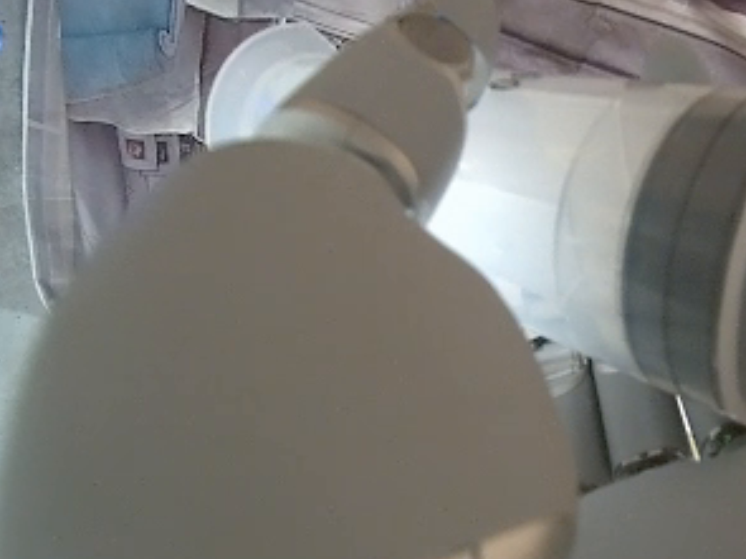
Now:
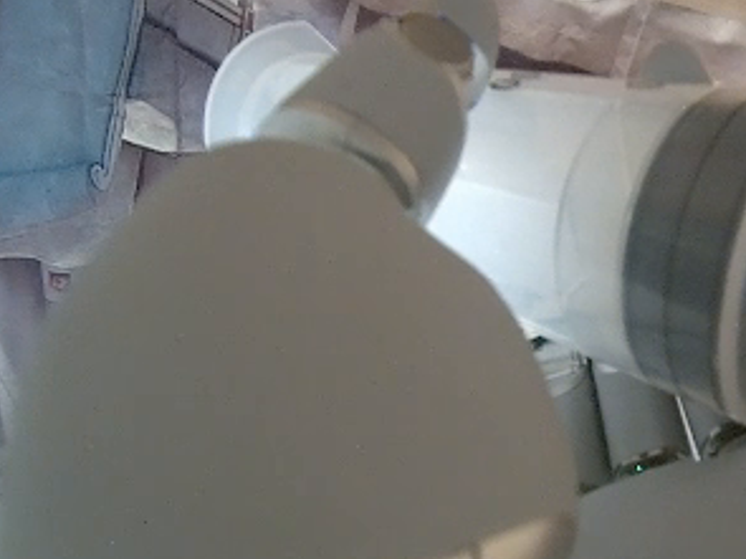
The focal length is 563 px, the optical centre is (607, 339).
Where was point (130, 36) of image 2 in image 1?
out of view
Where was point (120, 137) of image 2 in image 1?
[183, 1]
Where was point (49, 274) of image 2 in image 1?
[125, 140]
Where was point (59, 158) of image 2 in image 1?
[127, 20]
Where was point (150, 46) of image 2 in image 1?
out of view
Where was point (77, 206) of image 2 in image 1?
[146, 71]
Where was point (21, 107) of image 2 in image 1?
out of view
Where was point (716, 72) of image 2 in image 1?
out of view
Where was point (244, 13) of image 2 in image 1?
out of view
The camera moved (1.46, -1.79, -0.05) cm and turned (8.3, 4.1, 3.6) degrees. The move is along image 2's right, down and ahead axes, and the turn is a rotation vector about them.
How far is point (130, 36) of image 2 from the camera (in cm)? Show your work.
Same point in image 1: out of view, so can't triangulate
Depth: about 69.8 cm
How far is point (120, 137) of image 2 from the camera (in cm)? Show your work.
Same point in image 1: (183, 1)
Lens distortion: small, but non-square pixels can throw off triangulation
Depth: about 73.3 cm
